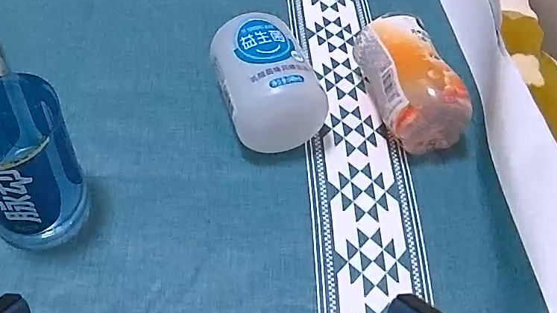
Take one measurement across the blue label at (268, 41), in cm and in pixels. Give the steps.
True size: about 3.4 cm
Opposite edges: (236, 41), (290, 41)
Size in pixels = 290 - 236 = 54 px
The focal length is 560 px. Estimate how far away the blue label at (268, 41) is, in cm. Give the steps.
Distance from the camera = focal length * true size / size in pixels = 560 * 3.4 / 54 = 35.3 cm
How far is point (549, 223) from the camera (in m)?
0.273
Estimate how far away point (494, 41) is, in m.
0.358
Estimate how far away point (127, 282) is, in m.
0.311
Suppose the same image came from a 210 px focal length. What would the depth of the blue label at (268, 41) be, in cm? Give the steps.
Distance from the camera = focal length * true size / size in pixels = 210 * 3.4 / 54 = 13.2 cm
